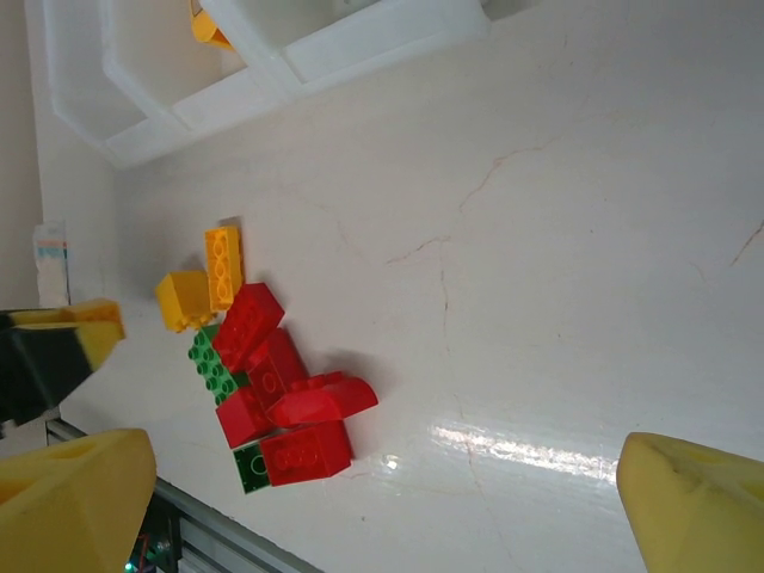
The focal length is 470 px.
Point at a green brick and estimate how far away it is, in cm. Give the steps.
Location: (251, 462)
Endpoints: (245, 445), (257, 488)
Span in pixels = √((257 - 245)² + (488 - 445)²) = 45 px
Physical span ≈ 3.1 cm
Depth = focal length · physical span / span in pixels = 470 · 3.1 / 45 = 32.4 cm
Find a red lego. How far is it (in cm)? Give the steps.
Location: (314, 453)
Endpoints: (301, 428), (313, 479)
Span in pixels = √((313 - 301)² + (479 - 428)²) = 52 px
Physical span ≈ 3.2 cm
Depth = focal length · physical span / span in pixels = 470 · 3.2 / 52 = 28.9 cm
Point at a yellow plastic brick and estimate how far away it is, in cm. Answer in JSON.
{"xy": [223, 241], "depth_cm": 35.4}
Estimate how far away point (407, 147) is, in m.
0.25
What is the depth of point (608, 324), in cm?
19.5
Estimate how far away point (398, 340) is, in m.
0.27
